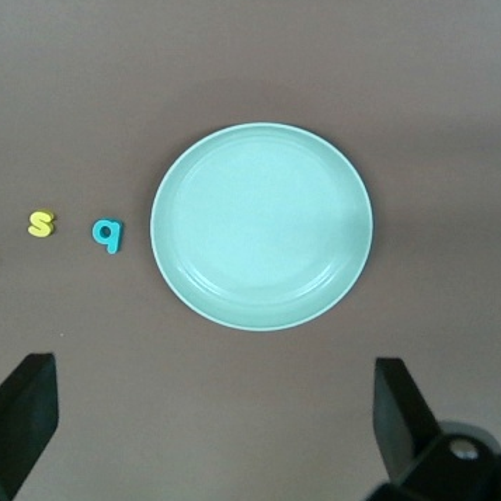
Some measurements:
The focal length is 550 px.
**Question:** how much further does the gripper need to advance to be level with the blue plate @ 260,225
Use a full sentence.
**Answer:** The blue plate @ 260,225 lies ahead of the gripper tips, along the gripper axis, by 342 mm.

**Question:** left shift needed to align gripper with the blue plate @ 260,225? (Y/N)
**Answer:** N.

